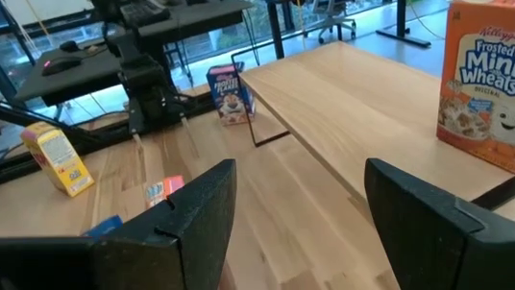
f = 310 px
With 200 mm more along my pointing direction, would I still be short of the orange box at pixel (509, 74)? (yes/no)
no

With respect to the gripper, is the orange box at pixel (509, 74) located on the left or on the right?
right

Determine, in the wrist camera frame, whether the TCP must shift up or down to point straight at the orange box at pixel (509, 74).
up

